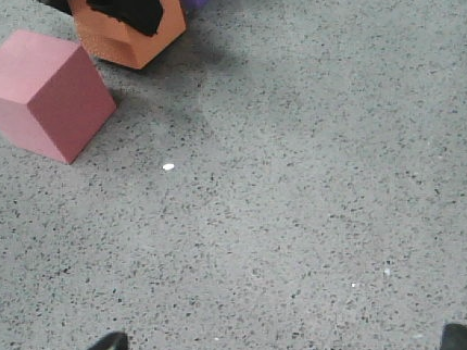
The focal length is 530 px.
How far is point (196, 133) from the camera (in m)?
0.383
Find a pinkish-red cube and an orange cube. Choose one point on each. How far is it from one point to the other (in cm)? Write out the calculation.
Pinkish-red cube: at (41, 90), depth ≈ 34.0 cm
Orange cube: at (109, 39), depth ≈ 40.2 cm
Difference in the image plane ≈ 5.8 cm
Depth difference = 40.2 - 34.0 = 6.2 cm
Straight-line distance = sqrt(difference in the image plane^2 + depth difference^2) = sqrt(5.8^2 + 6.2^2) = 8.5 cm
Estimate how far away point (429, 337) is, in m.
0.280
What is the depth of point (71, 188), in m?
0.370
